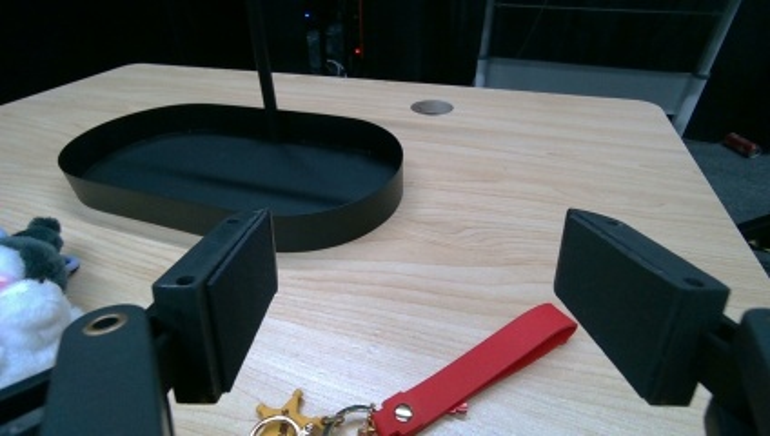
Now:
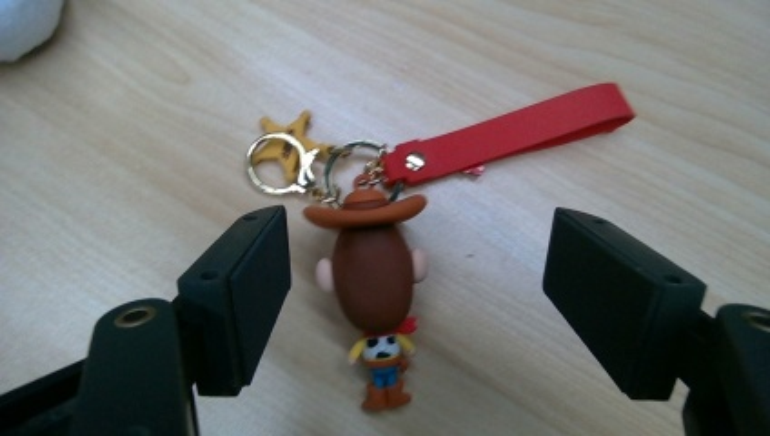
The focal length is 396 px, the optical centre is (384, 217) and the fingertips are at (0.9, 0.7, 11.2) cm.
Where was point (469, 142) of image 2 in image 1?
[448, 382]
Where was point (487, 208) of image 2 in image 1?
out of view
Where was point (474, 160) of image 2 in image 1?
[457, 398]
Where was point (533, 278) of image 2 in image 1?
out of view
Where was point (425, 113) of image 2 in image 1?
[403, 366]
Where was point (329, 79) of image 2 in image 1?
[315, 356]
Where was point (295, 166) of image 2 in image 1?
out of view
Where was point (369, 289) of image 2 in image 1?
out of view
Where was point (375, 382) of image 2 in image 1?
out of view
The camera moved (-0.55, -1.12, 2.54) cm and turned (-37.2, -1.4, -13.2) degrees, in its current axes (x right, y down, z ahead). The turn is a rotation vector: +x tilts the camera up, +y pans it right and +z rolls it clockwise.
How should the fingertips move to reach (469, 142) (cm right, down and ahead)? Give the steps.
Same point in image 1: (448, 382)
Lens distortion: small
With the camera's turn undone = (448, 382) rotated by (37.2, 1.4, 13.2) degrees = (446, 127)
Shift in x = 446 - 469 = -23 px
Pixels from centre = 446 - 384 = 62 px
Depth = (focal length × move right - pixels from centre × move ahead) / shift = (396 × (-0.55) - 62 × 2.54) / (-23) = (-217.8 - 157.48) / (-23) = -375.28 / (-23) = 16.3 cm
Right of the camera = (x - centre x) × depth / focal length = (469 - 384) × 16.3 / 396 = 3.5 cm
Down from the camera = (y - centre y) × depth / focal length = (142 - 217) × 16.3 / 396 = -3.1 cm
Offset = (right, down, depth) - fingertips = (3.5, -3.1, 16.3) - (0.9, 0.7, 11.2) = (2.6, -3.8, 5.1) cm
Between the fingers? no
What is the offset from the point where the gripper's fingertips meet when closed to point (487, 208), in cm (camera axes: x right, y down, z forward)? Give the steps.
Same point in image 1: out of view, so can't triangulate
Depth ≈ 15.6 cm
Right of the camera = (x - centre x) × depth / focal length = (487 - 384) × 15.6 / 396 = 4.1 cm
Down from the camera = (y - centre y) × depth / focal length = (208 - 217) × 15.6 / 396 = -0.4 cm
Offset = (right, down, depth) - fingertips = (4.1, -0.4, 15.6) - (0.9, 0.7, 11.2) = (3.2, -1.1, 4.4) cm
Between the fingers? no
